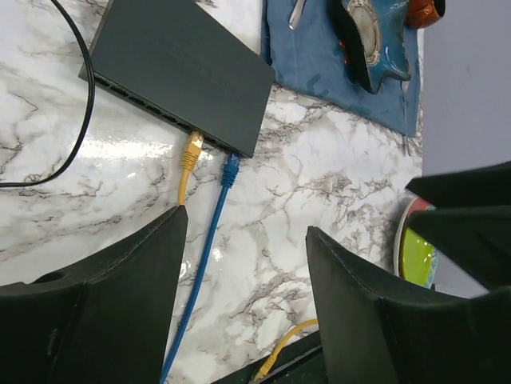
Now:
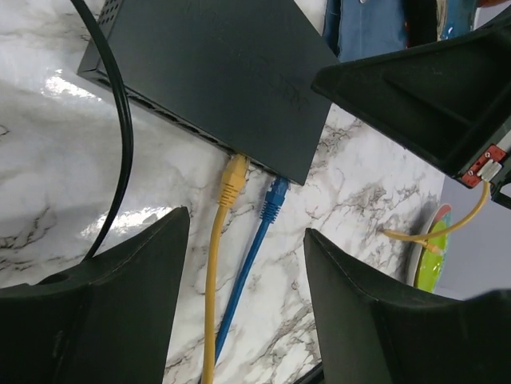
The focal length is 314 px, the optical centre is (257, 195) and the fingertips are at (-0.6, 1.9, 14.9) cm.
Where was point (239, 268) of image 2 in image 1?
[207, 226]
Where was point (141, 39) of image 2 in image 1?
[114, 52]
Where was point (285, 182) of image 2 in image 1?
[237, 156]
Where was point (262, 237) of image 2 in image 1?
[223, 199]
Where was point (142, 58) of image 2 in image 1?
[116, 62]
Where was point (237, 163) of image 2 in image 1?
[193, 137]
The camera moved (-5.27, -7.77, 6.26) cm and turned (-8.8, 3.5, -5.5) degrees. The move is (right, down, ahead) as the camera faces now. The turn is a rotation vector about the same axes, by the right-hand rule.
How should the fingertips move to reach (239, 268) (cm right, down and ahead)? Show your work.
Same point in image 1: (207, 226)
Lens distortion: small
Corrected for the turn = (207, 226) rotated by (8.8, -3.5, 5.5) degrees = (187, 172)
Disparity in y = 172 - 268 = -96 px
Pixels from centre = 172 - 195 = -23 px
Depth = (focal length * move down - pixels from centre * move ahead) / disparity = (314 * (-7.77) - (-23) * 6.26) / (-96) = (-2439.78 - (-143.98)) / (-96) = -2295.8 / (-96) = 23.9 cm
Right of the camera = (x - centre x) * depth / focal length = (239 - 257) * 23.9 / 314 = -1.4 cm
Down from the camera = (y - centre y) * depth / focal length = (268 - 195) * 23.9 / 314 = 5.6 cm
From the fingertips = (right, down, depth) - fingertips = (-1.4, 5.6, 23.9) - (-0.6, 1.9, 14.9) = (-0.8, 3.7, 9.0) cm
Would closing now pinch that exact spot? no
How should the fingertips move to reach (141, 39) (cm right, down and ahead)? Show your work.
Same point in image 1: (114, 52)
Lens distortion: small
Corrected for the turn = (114, 52) rotated by (8.8, -3.5, 5.5) degrees = (94, -33)
Disparity in y = -33 - 39 = -72 px
Pixels from centre = -33 - 195 = -228 px
Depth = (focal length * move down - pixels from centre * move ahead) / disparity = (314 * (-7.77) - (-228) * 6.26) / (-72) = (-2439.78 - (-1427.28)) / (-72) = -1012.5 / (-72) = 14.1 cm
Right of the camera = (x - centre x) * depth / focal length = (141 - 257) * 14.1 / 314 = -5.2 cm
Down from the camera = (y - centre y) * depth / focal length = (39 - 195) * 14.1 / 314 = -7.0 cm
From the fingertips = (right, down, depth) - fingertips = (-5.2, -7.0, 14.1) - (-0.6, 1.9, 14.9) = (-4.6, -8.9, -0.8) cm
Would closing now pinch that exact spot? no
